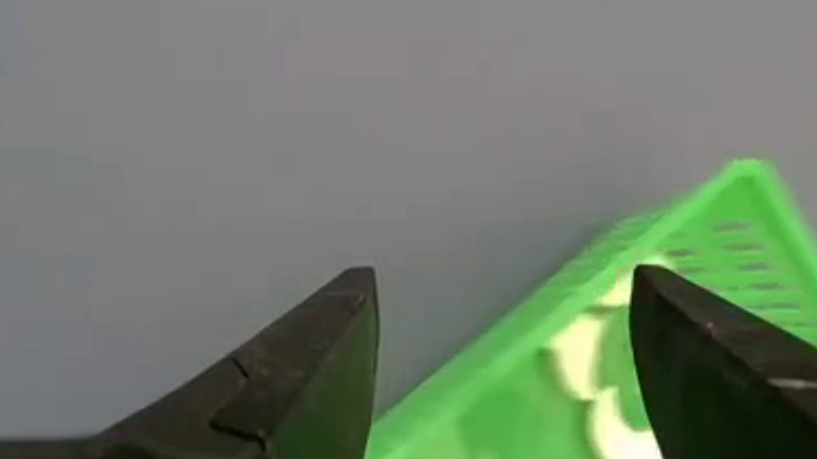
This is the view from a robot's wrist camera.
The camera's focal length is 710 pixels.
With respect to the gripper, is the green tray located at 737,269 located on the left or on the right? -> Right
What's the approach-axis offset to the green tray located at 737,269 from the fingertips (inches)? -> About 3.6 inches
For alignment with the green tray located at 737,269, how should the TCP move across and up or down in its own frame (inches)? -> Right 3.1 inches, down 1.6 inches
